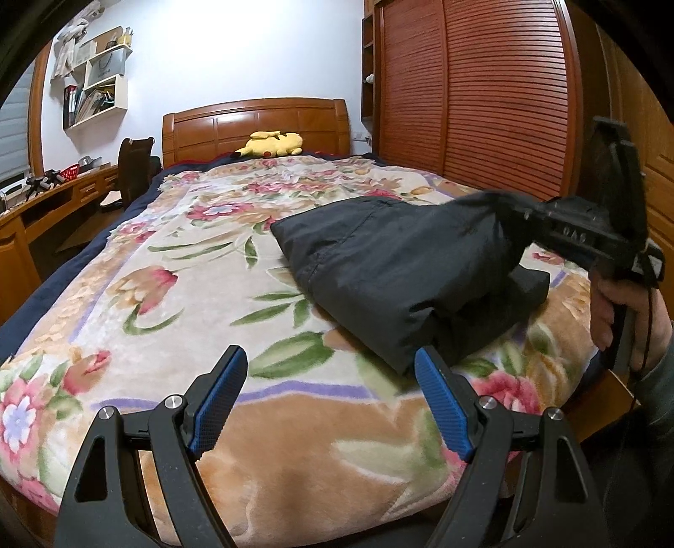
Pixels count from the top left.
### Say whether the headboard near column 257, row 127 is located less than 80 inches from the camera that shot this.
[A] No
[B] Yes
B

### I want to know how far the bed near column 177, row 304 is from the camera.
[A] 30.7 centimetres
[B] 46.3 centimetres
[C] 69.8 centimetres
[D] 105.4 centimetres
A

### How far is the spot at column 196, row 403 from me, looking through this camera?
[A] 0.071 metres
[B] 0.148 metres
A

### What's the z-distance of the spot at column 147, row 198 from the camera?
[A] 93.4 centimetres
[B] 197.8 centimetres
A

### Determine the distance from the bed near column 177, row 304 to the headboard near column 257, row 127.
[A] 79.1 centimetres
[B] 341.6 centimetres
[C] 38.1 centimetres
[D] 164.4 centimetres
D

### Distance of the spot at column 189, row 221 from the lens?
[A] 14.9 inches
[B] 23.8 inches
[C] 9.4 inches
B

